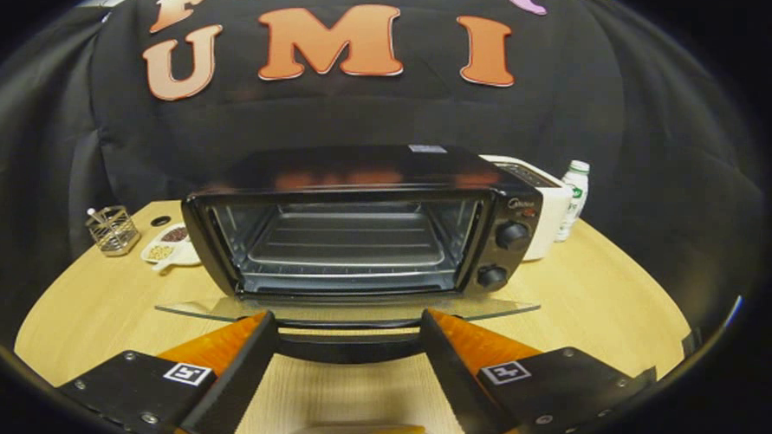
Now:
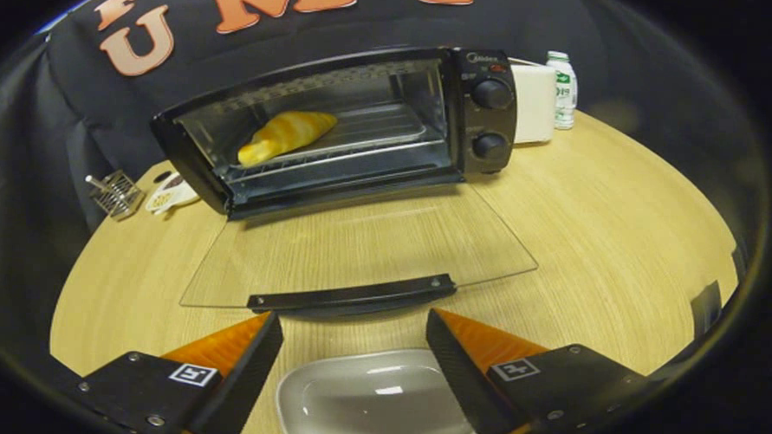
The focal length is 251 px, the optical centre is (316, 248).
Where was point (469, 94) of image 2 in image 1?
[494, 237]
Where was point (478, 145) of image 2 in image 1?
[483, 276]
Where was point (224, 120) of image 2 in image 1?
[251, 212]
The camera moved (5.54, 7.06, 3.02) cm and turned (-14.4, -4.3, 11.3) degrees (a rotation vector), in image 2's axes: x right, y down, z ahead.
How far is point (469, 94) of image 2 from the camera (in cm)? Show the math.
Match in image 1: (494, 237)
Lens distortion: too large to triangulate
Depth ≈ 18.8 cm
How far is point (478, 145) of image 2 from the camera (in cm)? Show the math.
Match in image 1: (483, 276)
Lens distortion: too large to triangulate
Depth ≈ 24.6 cm
